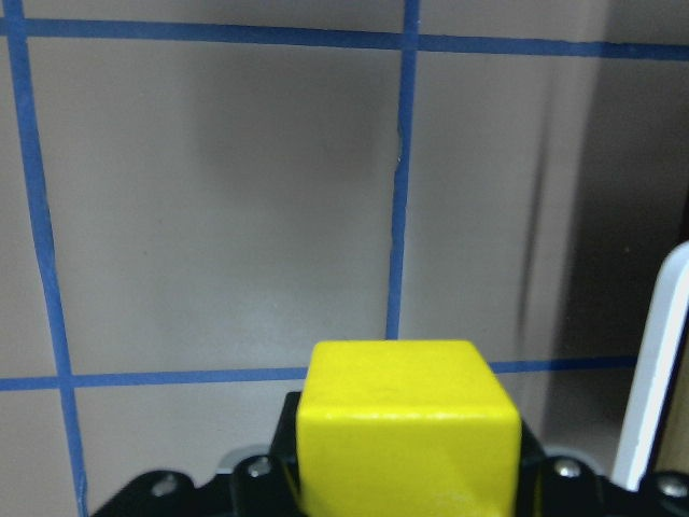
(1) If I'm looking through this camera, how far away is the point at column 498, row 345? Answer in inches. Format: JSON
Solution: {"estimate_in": 16.0}
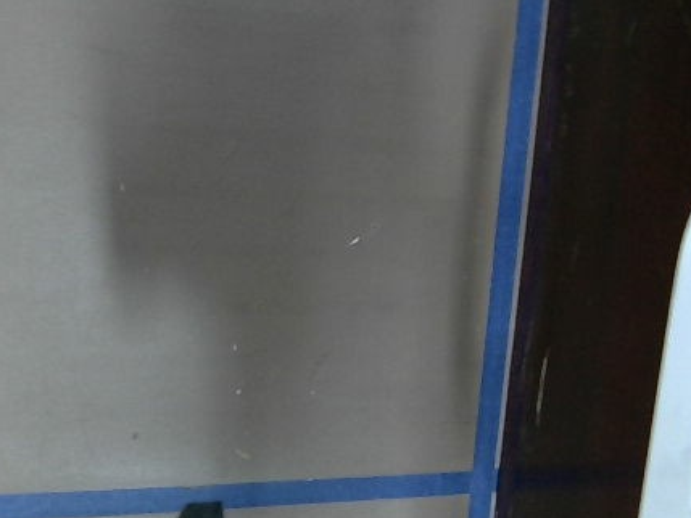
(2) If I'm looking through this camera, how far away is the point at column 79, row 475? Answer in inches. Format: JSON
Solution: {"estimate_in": 10.3}
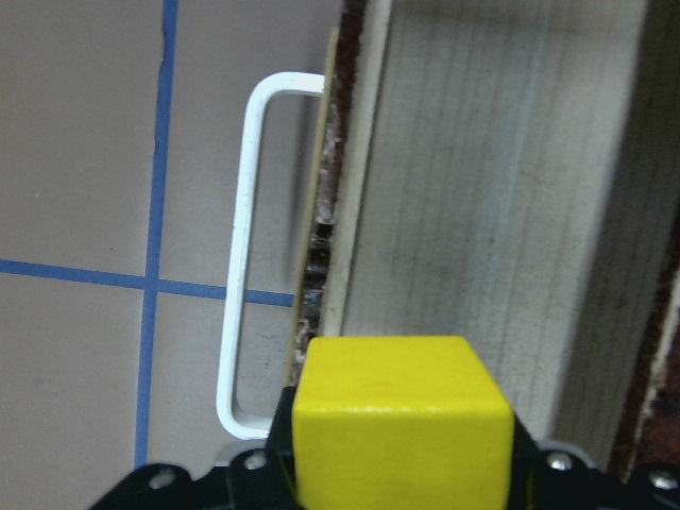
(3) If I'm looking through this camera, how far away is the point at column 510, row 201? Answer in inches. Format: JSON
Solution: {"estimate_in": 9.7}
